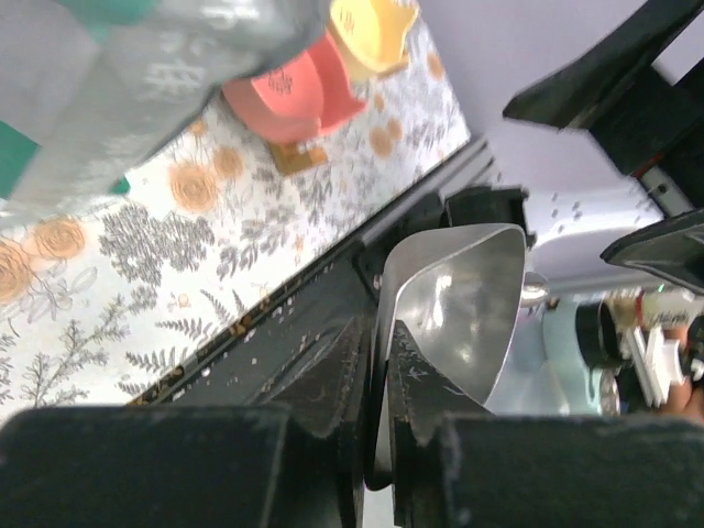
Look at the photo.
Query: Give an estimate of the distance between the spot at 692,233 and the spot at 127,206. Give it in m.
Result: 0.346 m
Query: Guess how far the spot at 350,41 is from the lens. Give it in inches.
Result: 18.9 in
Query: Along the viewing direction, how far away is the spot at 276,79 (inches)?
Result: 17.3 in
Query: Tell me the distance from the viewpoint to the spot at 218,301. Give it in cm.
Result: 38.9 cm
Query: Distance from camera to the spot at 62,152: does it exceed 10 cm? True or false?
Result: true
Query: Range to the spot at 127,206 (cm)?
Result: 35.1 cm
